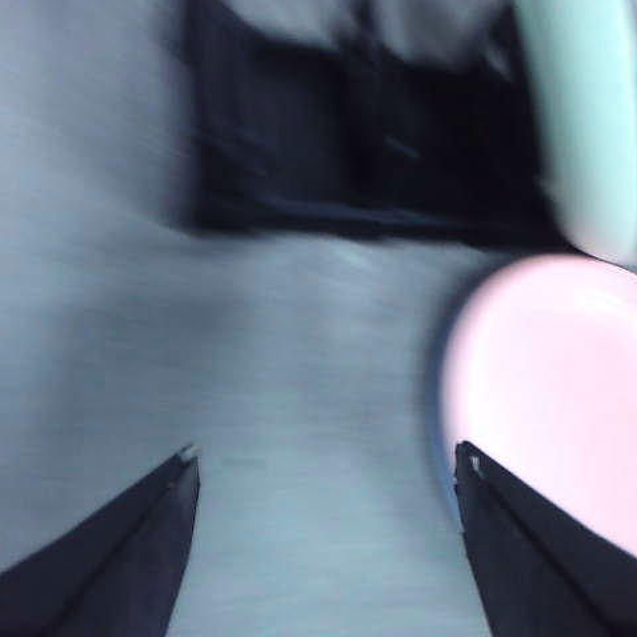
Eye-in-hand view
### Tell me how far into the scene the pink plate at x=587, y=380 sits, measured from the camera. Use inches. No need to be exact.
Approx. 14 in

### How far left or right should I steer the arm to line up with the pink plate at x=587, y=380 (inches)? No need to be exact.
6 in right

